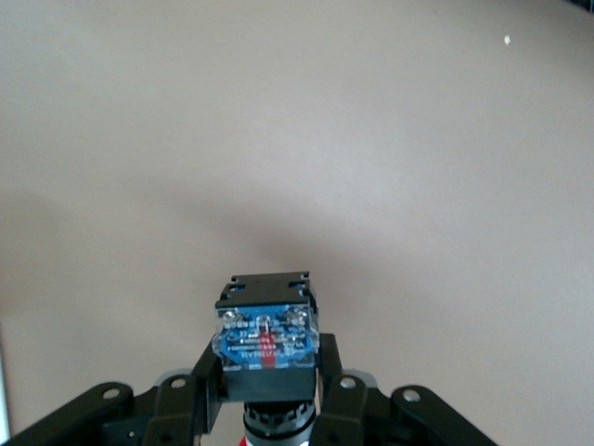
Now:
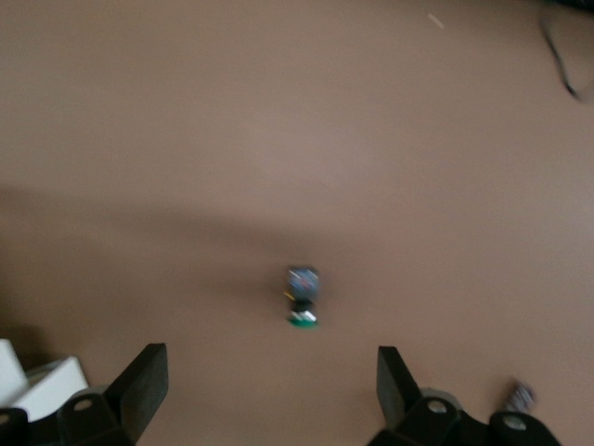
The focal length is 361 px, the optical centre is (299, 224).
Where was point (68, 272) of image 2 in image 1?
[13, 226]
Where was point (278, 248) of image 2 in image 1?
[248, 265]
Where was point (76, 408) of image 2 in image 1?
on the gripper
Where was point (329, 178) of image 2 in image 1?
[329, 200]
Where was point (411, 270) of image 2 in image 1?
[400, 337]
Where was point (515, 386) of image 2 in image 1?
out of view
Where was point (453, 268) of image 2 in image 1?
[453, 350]
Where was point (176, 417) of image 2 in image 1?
hidden
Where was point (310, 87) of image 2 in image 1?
[333, 86]
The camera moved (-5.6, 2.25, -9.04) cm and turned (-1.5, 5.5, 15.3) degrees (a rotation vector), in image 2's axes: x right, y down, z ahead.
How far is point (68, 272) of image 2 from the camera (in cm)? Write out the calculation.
Same point in image 1: (13, 226)
Lens distortion: small
Corrected for the turn = (13, 226) rotated by (1.5, -5.5, -15.3) degrees = (-36, 303)
Disparity in x = -36 - 68 = -104 px
Pixels from centre = -36 - 299 = -335 px
Depth = (focal length * move right - pixels from centre * move ahead) / disparity = (361 * (-5.6) - (-335) * (-9.04)) / (-104) = (-2021.6 - 3028.4) / (-104) = -5050 / (-104) = 48.6 cm
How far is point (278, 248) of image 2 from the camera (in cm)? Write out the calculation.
Same point in image 1: (248, 265)
Lens distortion: small
Corrected for the turn = (248, 265) rotated by (1.5, -5.5, -15.3) degrees = (224, 273)
Disparity in x = 224 - 278 = -54 px
Pixels from centre = 224 - 299 = -75 px
Depth = (focal length * move right - pixels from centre * move ahead) / disparity = (361 * (-5.6) - (-75) * (-9.04)) / (-54) = (-2021.6 - 678) / (-54) = -2699.6 / (-54) = 50.0 cm
